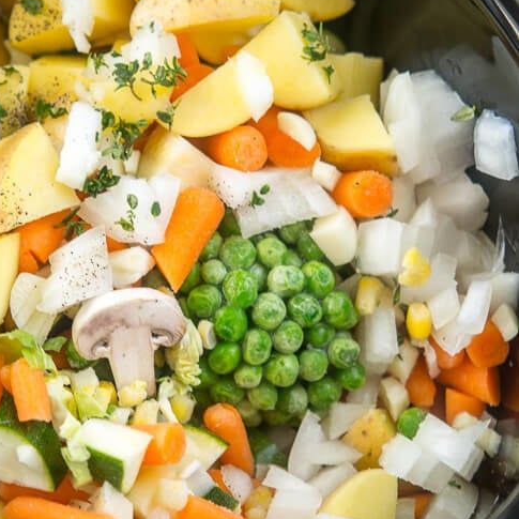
Question: How far is the sliced mushroom from where the picture was taken? Reply in plain English.
Answer: It's 50.8 cm away.

Question: Using depth, how far is the green zucchini piece with skin at 25,451 from the sliced mushroom at 127,332? Reply in plain English.
Answer: Just about 4.7 cm.

Question: Could you tell me the width of the pile of green peas? Reply in plain English.
Answer: Around 6.3 cm across.

Question: Quick check: width of the sliced mushroom? Reply in plain English.
Answer: It measures about 3.2 cm.

